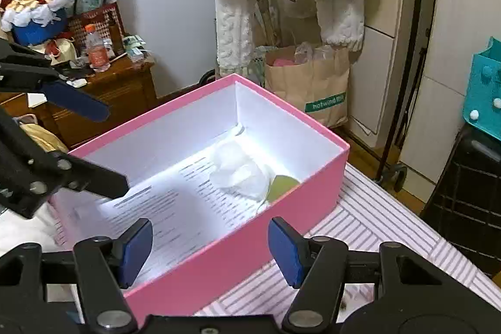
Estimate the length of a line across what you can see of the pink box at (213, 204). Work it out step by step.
Physical size ~ 22.4 cm
Edge pixels: (148, 111), (258, 268)
Size in the image = sqrt((258 - 148)**2 + (268 - 111)**2) = 192 px
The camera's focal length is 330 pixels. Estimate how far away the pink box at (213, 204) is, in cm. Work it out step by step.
Distance = focal length * physical size / size in the image = 330 * 22.4 / 192 = 38.5 cm
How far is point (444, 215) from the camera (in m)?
0.736
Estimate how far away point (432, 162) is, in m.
0.930
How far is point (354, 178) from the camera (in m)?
0.411
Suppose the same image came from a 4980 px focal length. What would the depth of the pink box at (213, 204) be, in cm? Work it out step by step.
Distance = focal length * physical size / size in the image = 4980 * 22.4 / 192 = 581.0 cm
